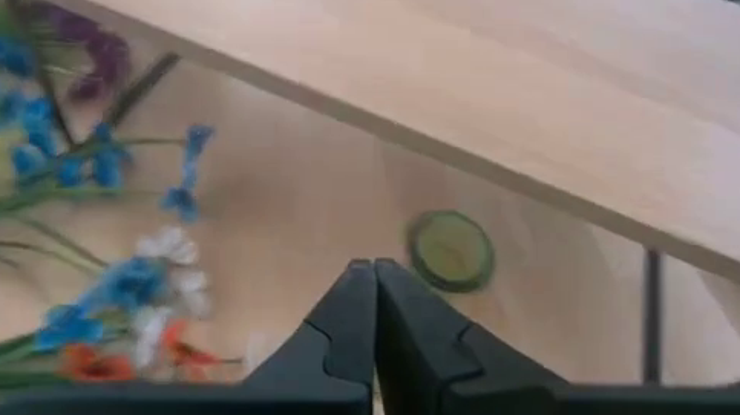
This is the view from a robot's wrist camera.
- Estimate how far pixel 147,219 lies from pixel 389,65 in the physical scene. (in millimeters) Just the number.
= 194
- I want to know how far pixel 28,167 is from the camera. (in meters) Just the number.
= 0.294
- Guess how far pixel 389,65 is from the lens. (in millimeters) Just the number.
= 222
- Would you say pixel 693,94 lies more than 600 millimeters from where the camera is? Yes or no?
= no
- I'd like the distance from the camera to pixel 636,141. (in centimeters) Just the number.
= 22.7
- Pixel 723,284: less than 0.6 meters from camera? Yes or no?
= yes
